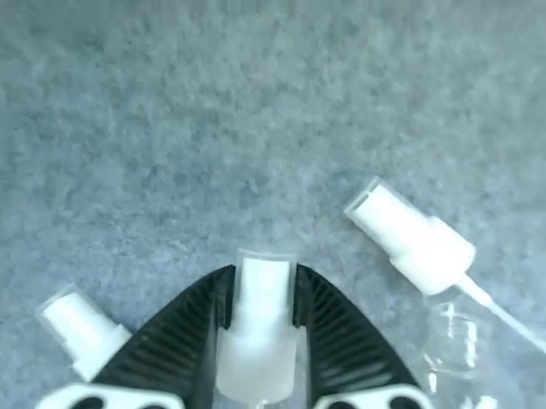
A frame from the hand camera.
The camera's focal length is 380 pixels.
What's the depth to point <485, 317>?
148 millimeters.
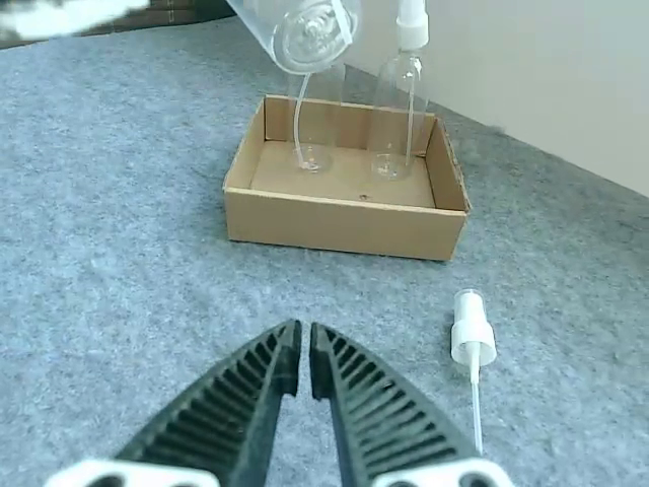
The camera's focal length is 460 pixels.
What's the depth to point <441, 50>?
499 millimeters.
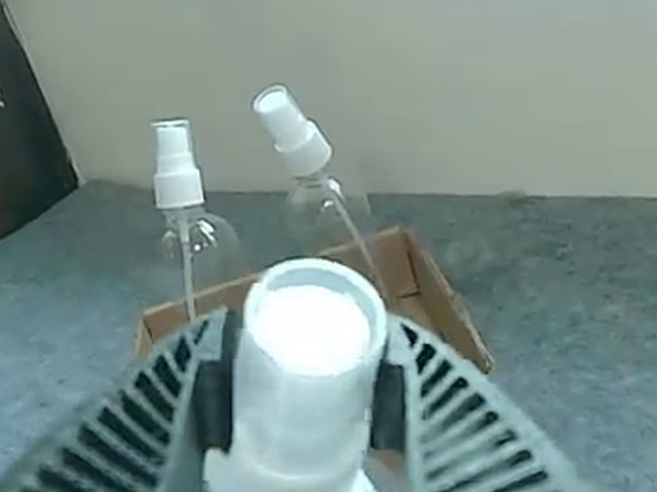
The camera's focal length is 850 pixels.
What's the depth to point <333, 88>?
596 millimeters.
